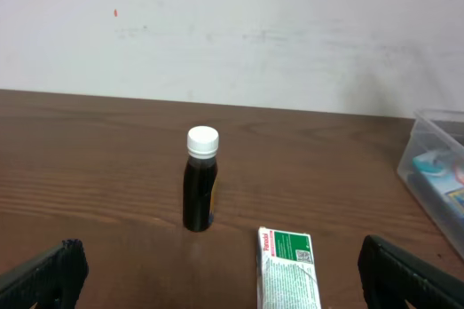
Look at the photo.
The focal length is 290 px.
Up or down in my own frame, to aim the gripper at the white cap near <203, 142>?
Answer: down
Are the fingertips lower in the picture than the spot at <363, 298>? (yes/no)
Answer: no
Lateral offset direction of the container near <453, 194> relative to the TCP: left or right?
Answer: right
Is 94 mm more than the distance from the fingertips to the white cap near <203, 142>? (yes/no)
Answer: no
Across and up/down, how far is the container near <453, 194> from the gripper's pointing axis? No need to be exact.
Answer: 28 cm to the right, 12 cm down
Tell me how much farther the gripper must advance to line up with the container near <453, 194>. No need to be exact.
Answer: 21 cm
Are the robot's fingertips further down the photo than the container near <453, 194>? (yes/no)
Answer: yes
